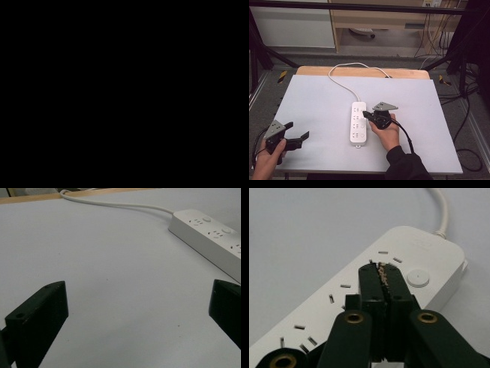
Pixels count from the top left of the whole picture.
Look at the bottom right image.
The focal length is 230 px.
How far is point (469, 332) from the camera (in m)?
0.16
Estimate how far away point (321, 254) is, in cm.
24.7
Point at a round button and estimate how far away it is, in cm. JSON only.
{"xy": [417, 278], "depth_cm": 16.1}
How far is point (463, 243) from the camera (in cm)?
22.6
